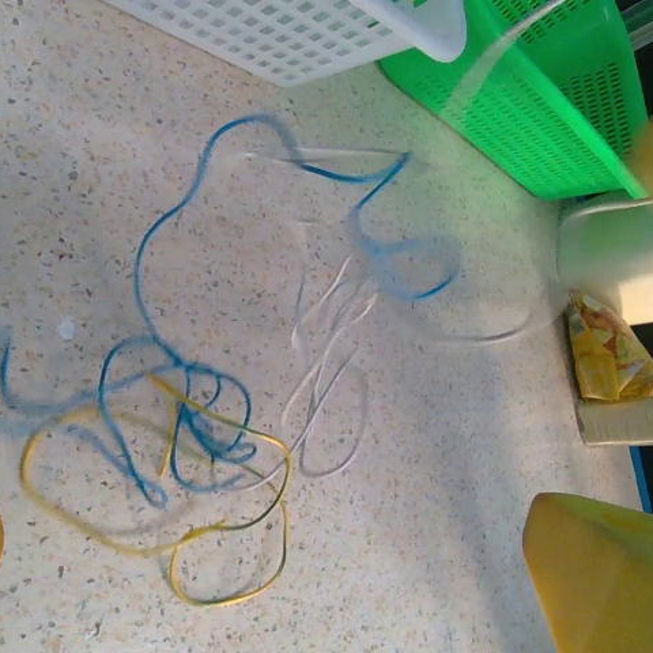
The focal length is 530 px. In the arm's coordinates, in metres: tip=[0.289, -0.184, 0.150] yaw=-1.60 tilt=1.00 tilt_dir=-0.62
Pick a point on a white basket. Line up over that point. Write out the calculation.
White basket: at (290, 41)
Where the gripper would land: (18, 503)
Error right in the image: about 0.089 m
Error up in the image: about 0.230 m
Image right, in the arm's axes = (cos(yaw), sin(yaw)) = (cos(-1.60), sin(-1.60)) = (-0.029, -1.000)
Image up, in the arm's axes = (-sin(yaw), cos(yaw)) = (1.000, -0.029)
Move = error right * image right + error up * image up = 0.089 * (-0.029, -1.000) + 0.230 * (1.000, -0.029) = (0.227, -0.096) m
Goal = tip + move = (0.289, -0.184) + (0.227, -0.096) = (0.516, -0.280) m
Distance to move = sqrt(0.227^2 + (-0.096)^2) = 0.246 m
Lined up already (within 0.02 m)? 0.246 >= 0.02, so no
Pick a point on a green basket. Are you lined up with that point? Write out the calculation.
Green basket: at (557, 112)
Where the gripper would land: (18, 503)
Error right in the image: about 0.323 m
Error up in the image: about 0.281 m
Image right, in the arm's axes = (cos(yaw), sin(yaw)) = (cos(-1.60), sin(-1.60)) = (-0.029, -1.000)
Image up, in the arm's axes = (-sin(yaw), cos(yaw)) = (1.000, -0.029)
Move = error right * image right + error up * image up = 0.323 * (-0.029, -1.000) + 0.281 * (1.000, -0.029) = (0.272, -0.331) m
Goal = tip + move = (0.289, -0.184) + (0.272, -0.331) = (0.561, -0.515) m
Distance to move = sqrt(0.272^2 + (-0.331)^2) = 0.428 m
Lined up (within 0.02 m)? 0.428 >= 0.02, so no
